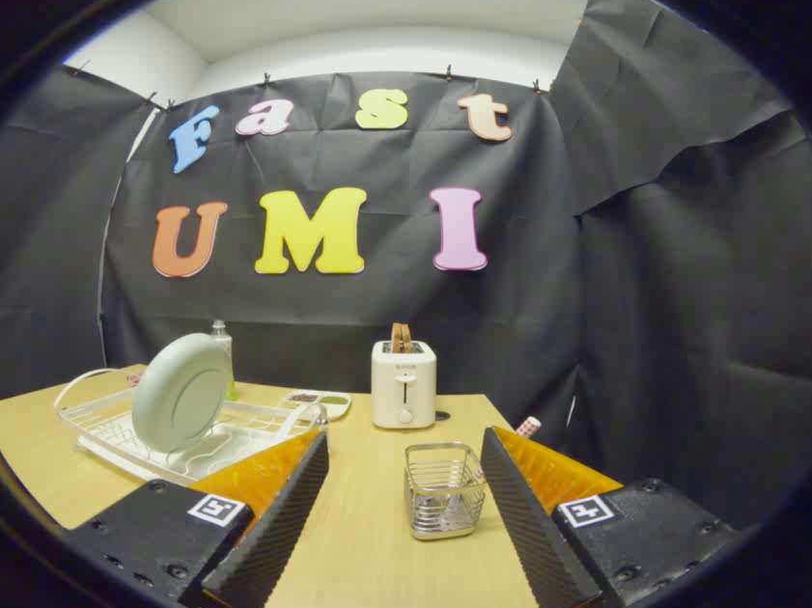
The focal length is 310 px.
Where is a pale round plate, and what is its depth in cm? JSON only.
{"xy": [181, 393], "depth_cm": 27.2}
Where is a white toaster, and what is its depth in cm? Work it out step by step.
Position in the image: (404, 382)
Edge pixels: (372, 384), (435, 384)
Size in pixels = 435 - 372 = 63 px
Physical size: about 11.7 cm
Distance = focal length * physical size / size in pixels = 310 * 11.7 / 63 = 57.6 cm
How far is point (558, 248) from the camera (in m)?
0.938
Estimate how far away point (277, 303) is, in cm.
89.7
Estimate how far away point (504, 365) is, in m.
0.949
